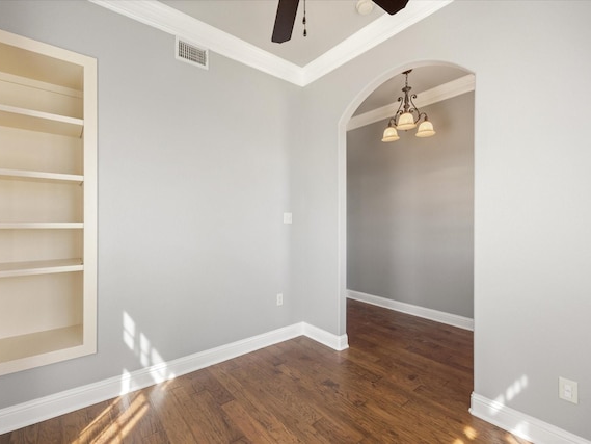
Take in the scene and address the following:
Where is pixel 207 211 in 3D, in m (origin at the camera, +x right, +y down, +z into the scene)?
(-0.79, -0.09, 2.54)

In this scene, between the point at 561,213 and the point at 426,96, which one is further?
the point at 426,96

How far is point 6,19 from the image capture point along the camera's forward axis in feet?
5.48

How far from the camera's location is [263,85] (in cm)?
295

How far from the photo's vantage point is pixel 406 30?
7.64 ft

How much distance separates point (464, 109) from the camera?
11.4ft

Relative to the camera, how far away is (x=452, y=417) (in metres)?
1.91

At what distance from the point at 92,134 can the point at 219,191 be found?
1.03m

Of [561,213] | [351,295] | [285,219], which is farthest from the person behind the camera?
[351,295]

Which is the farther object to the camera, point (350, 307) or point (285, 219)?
point (350, 307)

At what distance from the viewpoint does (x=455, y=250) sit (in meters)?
3.57

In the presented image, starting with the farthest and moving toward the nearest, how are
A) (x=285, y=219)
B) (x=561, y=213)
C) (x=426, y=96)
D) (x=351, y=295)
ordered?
(x=351, y=295) → (x=426, y=96) → (x=285, y=219) → (x=561, y=213)

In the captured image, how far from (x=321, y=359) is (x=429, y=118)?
10.6 feet

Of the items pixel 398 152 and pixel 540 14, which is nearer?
pixel 540 14

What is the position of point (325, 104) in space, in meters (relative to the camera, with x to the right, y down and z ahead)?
(0.31, -1.23, 3.04)

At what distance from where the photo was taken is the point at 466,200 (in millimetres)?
3471

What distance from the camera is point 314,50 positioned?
2868 mm

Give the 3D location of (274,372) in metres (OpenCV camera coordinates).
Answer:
(-0.18, 1.27, 2.43)

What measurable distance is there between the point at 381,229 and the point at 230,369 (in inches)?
114

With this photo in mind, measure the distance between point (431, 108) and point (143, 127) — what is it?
342 cm

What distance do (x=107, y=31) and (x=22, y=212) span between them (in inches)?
56.2

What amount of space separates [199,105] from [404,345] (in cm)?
304

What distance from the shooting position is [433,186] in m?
3.77
